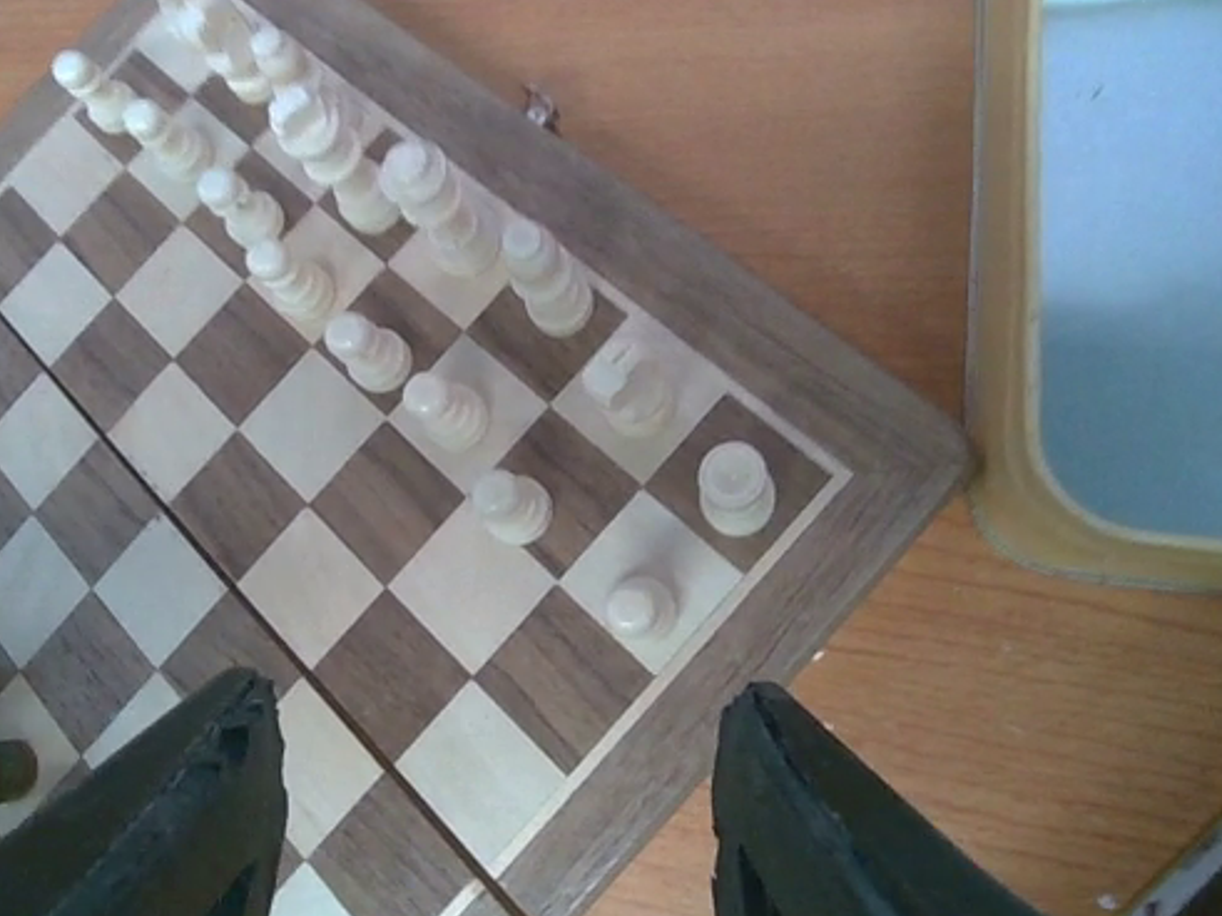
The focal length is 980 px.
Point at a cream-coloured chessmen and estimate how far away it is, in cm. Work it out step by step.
Location: (735, 479)
Opposite edges: (701, 500), (769, 478)
Size in pixels = √((769 − 701)² + (500 − 478)²) = 71 px
Actual size ≈ 1.4 cm
Distance from the camera = focal length × actual size / size in pixels = 980 × 1.4 / 71 = 19.3 cm
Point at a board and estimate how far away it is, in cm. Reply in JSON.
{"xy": [541, 740], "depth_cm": 21.9}
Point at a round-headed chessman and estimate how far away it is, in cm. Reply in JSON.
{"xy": [255, 217], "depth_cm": 26.6}
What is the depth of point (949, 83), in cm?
26.0
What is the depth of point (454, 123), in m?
0.270
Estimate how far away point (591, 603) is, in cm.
22.4
